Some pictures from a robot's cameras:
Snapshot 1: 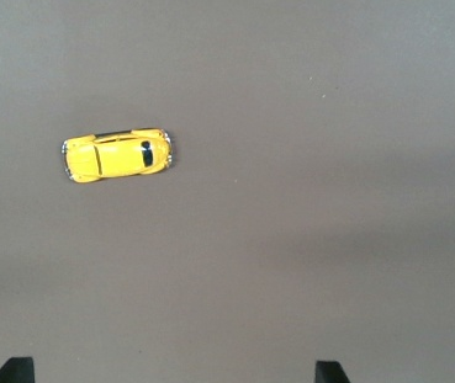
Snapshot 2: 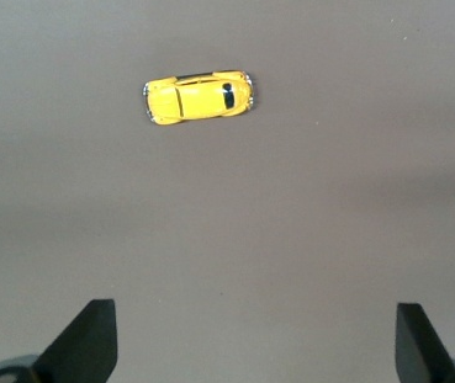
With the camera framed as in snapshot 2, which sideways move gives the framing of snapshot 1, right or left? Right
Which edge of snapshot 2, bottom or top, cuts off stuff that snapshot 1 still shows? Top
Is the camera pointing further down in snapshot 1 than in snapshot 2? No
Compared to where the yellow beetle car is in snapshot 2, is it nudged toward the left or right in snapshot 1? Left
